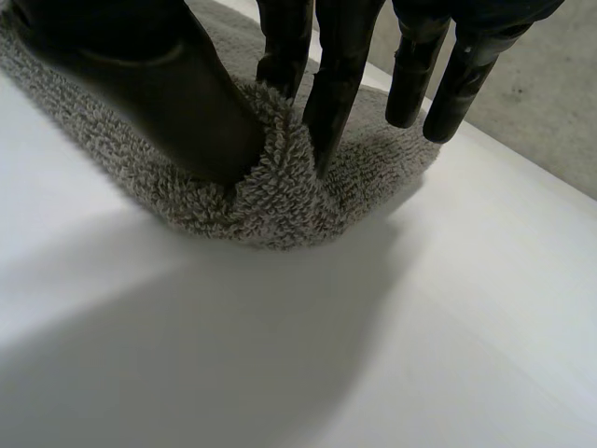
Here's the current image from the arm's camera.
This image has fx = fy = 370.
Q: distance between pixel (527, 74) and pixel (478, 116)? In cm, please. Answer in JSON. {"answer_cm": 8.8}
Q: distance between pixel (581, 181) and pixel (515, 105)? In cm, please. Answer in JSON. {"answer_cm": 15.1}
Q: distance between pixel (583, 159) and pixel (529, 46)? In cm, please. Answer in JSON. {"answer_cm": 18.7}
